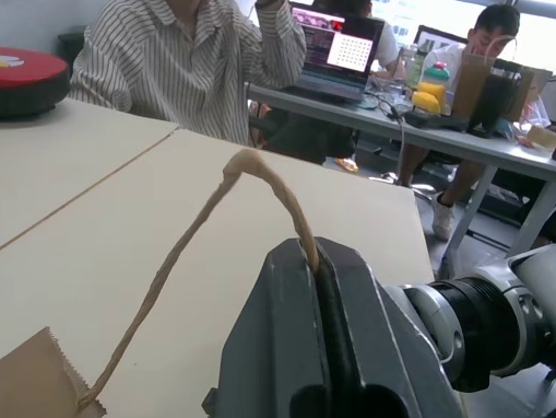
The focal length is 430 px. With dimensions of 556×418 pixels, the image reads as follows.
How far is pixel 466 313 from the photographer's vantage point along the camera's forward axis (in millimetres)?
264

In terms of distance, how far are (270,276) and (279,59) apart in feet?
3.780

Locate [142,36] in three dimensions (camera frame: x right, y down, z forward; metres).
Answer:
(-0.336, -0.429, 1.065)

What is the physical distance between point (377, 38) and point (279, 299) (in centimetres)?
131.0

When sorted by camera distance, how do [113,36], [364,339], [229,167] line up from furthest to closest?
[113,36]
[229,167]
[364,339]

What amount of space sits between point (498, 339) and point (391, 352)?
0.243m

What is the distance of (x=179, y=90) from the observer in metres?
1.131

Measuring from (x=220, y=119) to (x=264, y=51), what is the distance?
219 millimetres

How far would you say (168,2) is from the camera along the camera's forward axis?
105.6 centimetres

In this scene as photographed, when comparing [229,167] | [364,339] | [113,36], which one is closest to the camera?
[364,339]

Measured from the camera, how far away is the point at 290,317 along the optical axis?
66mm

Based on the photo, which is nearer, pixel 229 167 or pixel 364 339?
pixel 364 339

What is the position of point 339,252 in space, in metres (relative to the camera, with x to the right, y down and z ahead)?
(0.012, 0.008, 0.083)

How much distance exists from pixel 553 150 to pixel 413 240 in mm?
924

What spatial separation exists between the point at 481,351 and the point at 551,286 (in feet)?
0.223

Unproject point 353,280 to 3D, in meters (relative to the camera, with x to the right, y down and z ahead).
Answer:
(0.013, 0.012, 0.075)

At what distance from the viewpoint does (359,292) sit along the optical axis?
0.072 metres

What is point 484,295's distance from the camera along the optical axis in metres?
0.275

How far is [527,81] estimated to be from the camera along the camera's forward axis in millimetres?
1243

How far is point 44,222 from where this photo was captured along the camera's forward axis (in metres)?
0.419

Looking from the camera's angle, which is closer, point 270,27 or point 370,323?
point 370,323

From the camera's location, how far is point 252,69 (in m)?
1.199

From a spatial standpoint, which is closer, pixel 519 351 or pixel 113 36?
pixel 519 351
